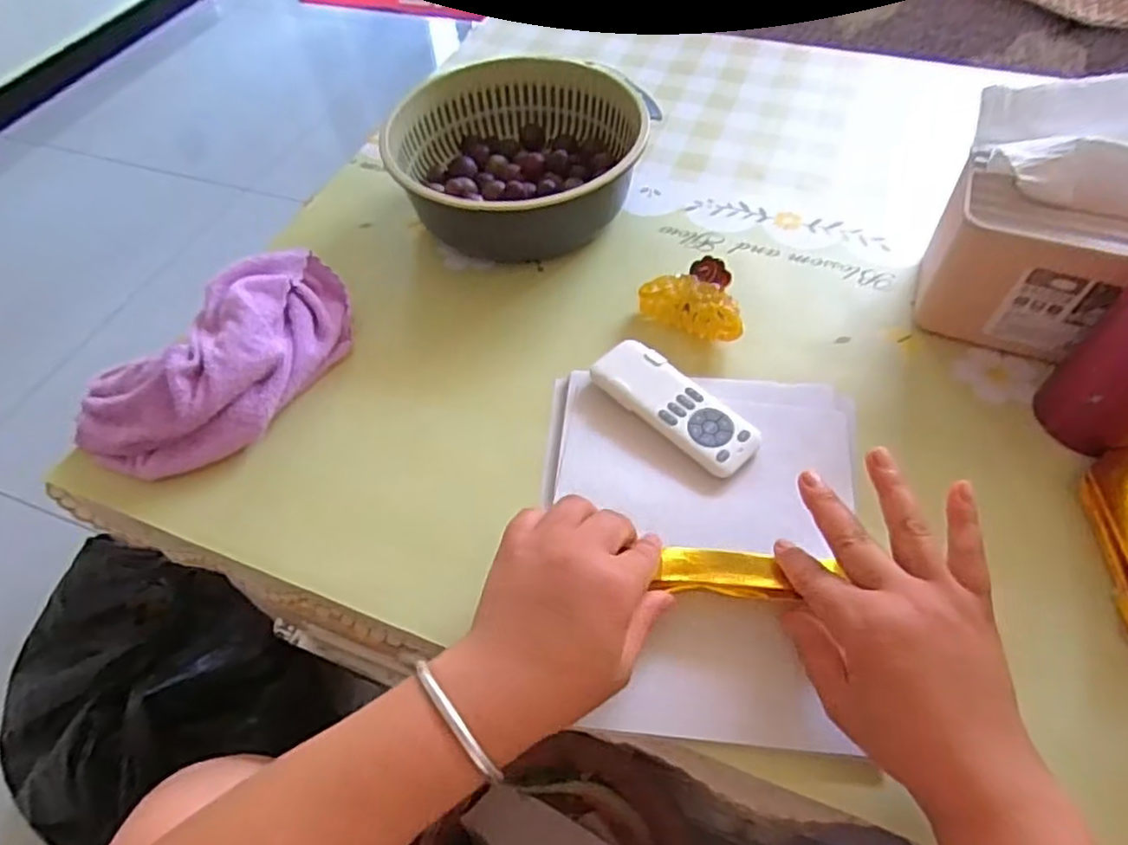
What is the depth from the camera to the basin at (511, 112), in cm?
61.0
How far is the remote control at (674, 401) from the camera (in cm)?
46.5
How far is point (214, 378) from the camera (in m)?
0.46
